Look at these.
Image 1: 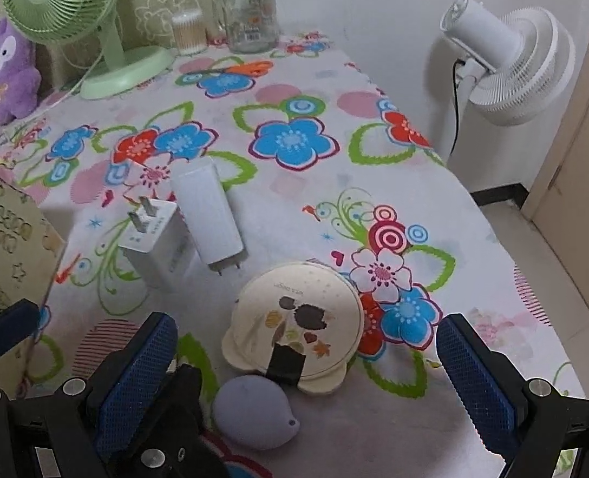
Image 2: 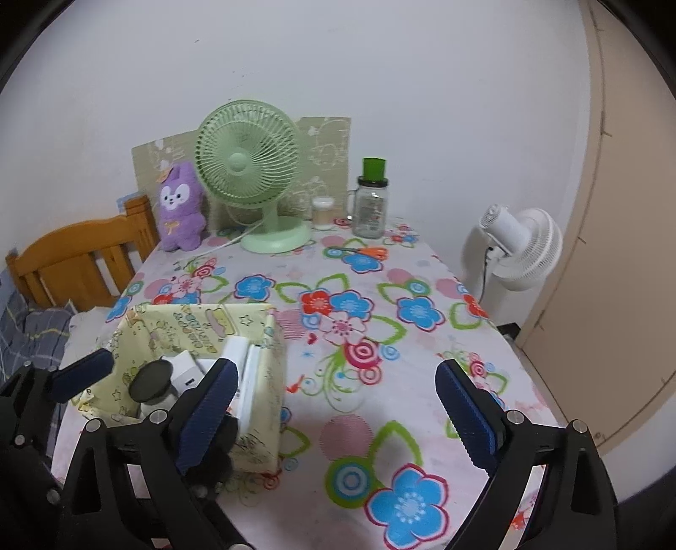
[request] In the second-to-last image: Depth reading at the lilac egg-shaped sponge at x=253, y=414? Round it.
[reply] 6 in
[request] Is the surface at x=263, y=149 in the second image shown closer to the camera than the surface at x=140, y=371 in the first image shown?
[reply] No
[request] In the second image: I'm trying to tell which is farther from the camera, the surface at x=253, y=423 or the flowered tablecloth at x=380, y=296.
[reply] The flowered tablecloth at x=380, y=296
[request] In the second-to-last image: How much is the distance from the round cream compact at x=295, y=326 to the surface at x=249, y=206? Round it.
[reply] 4 in
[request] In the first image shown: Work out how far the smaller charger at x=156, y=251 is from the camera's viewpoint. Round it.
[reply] 7 in
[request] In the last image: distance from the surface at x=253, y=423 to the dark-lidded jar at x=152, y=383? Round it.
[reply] 6 in
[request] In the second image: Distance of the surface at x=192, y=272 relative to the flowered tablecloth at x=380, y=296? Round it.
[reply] 15 in
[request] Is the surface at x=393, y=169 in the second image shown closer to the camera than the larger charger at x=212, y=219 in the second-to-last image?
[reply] No
